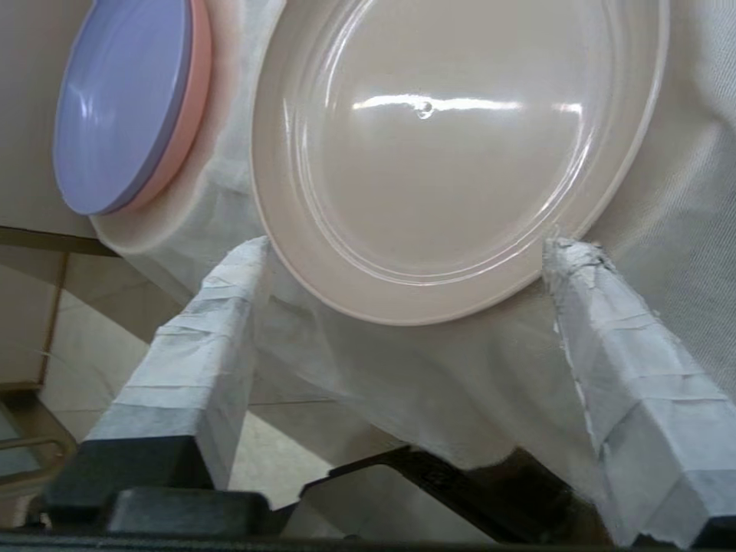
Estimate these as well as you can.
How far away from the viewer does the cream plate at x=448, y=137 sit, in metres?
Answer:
I'd estimate 0.217 metres.
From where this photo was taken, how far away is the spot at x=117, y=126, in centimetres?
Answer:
40.6 centimetres or so.
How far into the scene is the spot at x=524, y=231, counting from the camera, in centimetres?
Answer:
19.2 centimetres from the camera.
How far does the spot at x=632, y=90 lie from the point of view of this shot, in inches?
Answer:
Its depth is about 6.7 inches.
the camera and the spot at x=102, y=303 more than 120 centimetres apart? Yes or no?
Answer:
yes
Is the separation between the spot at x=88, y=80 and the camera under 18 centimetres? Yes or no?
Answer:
no
